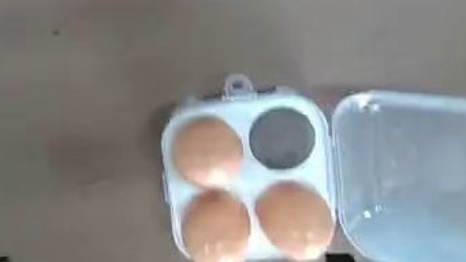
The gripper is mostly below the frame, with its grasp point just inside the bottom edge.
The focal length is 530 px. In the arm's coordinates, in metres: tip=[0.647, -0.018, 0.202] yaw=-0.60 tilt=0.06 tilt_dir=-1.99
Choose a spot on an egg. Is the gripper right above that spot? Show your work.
Egg: at (293, 213)
Going straight down, the gripper lands at: (186, 114)
Gap right in the image ≈ 0.065 m
Gap up in the image ≈ -0.061 m
Image right, in the arm's axes = (cos(yaw), sin(yaw)) = (cos(-0.60), sin(-0.60)) = (0.825, -0.565)
Image up, in the arm's axes = (-sin(yaw), cos(yaw)) = (0.565, 0.825)
Move = gap right × image right + gap up × image up = 0.065 × (0.825, -0.565) + (-0.061) × (0.565, 0.825) = (0.019, -0.087) m
Goal = tip + move = (0.647, -0.018) + (0.019, -0.087) = (0.666, -0.105) m
Length of the move = √(0.019² + (-0.087)²) = 0.089 m
Lined up (within 0.02 m)? 0.089 ≥ 0.02, so no
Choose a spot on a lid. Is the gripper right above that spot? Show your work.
Lid: at (439, 204)
Going straight down, the gripper lands at: (186, 114)
Gap right in the image ≈ 0.145 m
Gap up in the image ≈ -0.047 m
Image right, in the arm's axes = (cos(yaw), sin(yaw)) = (cos(-0.60), sin(-0.60)) = (0.825, -0.565)
Image up, in the arm's axes = (-sin(yaw), cos(yaw)) = (0.565, 0.825)
Move = gap right × image right + gap up × image up = 0.145 × (0.825, -0.565) + (-0.047) × (0.565, 0.825) = (0.093, -0.121) m
Goal = tip + move = (0.647, -0.018) + (0.093, -0.121) = (0.740, -0.139) m
Length of the move = √(0.093² + (-0.121)²) = 0.153 m
Lined up (within 0.02 m)? 0.153 ≥ 0.02, so no
